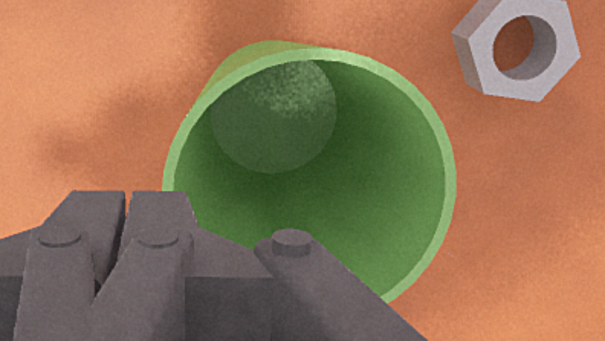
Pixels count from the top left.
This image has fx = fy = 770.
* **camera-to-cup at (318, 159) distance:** 31.2 cm
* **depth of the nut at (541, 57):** 30.8 cm
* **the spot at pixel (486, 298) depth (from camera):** 35.0 cm
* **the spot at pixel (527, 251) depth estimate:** 34.6 cm
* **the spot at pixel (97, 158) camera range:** 30.7 cm
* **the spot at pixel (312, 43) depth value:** 30.5 cm
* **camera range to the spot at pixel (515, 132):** 32.8 cm
